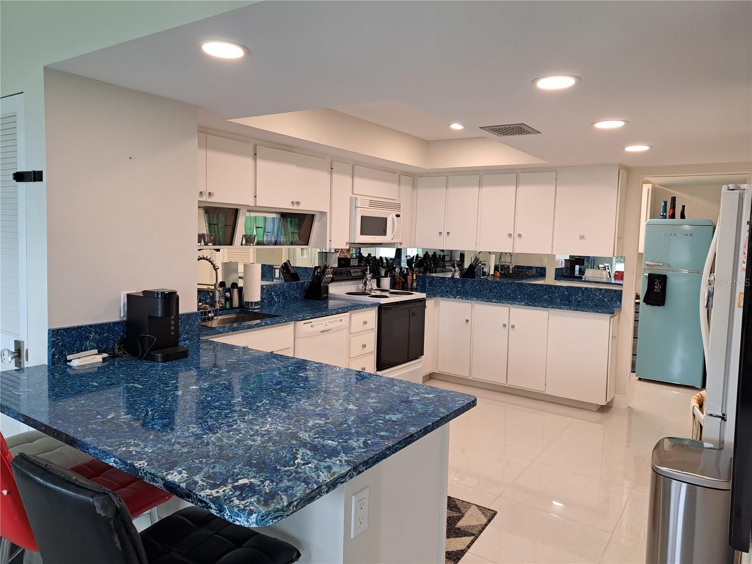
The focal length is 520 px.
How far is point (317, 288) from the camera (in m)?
4.543
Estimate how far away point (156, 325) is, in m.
2.312
